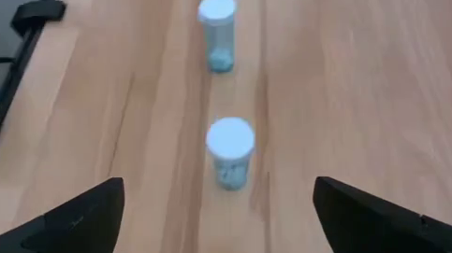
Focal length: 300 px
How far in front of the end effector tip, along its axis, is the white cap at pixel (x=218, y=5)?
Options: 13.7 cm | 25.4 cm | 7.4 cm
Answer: 13.7 cm
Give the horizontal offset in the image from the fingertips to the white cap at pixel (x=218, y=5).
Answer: 1.0 cm to the right
